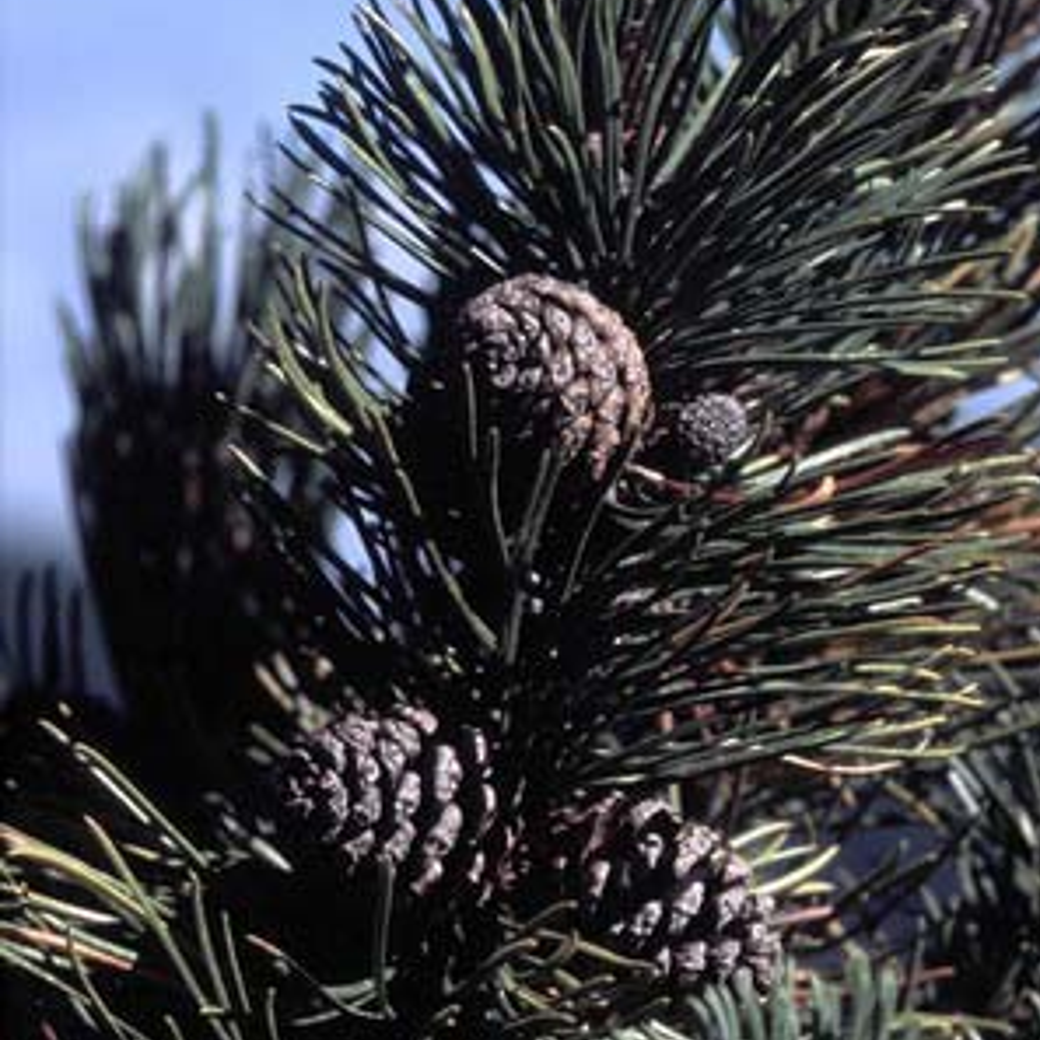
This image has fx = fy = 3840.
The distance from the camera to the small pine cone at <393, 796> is 57 cm.
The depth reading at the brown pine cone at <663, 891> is 58 cm.
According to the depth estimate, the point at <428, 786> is 58 cm from the camera.
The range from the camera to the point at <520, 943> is 56 cm.
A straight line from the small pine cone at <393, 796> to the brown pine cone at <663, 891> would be 4 cm long.
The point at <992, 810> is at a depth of 67 cm.
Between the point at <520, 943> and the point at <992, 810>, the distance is 13 cm.
